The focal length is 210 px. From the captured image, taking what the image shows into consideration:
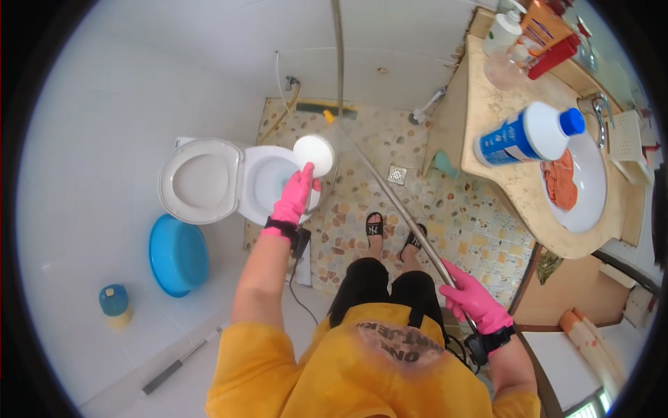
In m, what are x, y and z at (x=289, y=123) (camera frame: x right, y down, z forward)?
(-0.341, -0.596, 1.222)

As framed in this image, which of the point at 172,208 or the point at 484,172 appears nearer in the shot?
the point at 484,172

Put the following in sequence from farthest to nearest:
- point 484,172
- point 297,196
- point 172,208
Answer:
point 172,208 > point 297,196 > point 484,172

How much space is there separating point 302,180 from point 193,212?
580 mm

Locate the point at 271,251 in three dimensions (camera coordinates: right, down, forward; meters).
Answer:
(-0.137, 0.061, 0.385)

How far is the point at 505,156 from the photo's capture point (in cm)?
25.0

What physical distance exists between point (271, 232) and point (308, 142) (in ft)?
0.657

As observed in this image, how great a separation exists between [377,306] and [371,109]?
3.433 ft

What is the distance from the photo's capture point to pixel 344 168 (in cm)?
119.4

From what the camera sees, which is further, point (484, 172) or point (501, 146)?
point (484, 172)

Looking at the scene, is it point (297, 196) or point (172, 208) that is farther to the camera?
point (172, 208)

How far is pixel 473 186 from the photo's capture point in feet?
3.376

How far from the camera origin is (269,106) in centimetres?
122.4

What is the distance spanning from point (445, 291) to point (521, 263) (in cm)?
117.7

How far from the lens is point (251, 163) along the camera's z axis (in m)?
0.921

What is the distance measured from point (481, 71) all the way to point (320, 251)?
1212 millimetres

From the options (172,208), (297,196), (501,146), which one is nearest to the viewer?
(501,146)

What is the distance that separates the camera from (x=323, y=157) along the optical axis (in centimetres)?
43.3

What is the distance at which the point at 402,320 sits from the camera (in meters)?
0.371

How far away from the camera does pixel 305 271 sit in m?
1.341

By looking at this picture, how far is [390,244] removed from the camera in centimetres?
120.5

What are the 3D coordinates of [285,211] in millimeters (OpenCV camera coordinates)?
(-123, -15, 440)

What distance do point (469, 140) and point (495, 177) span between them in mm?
96
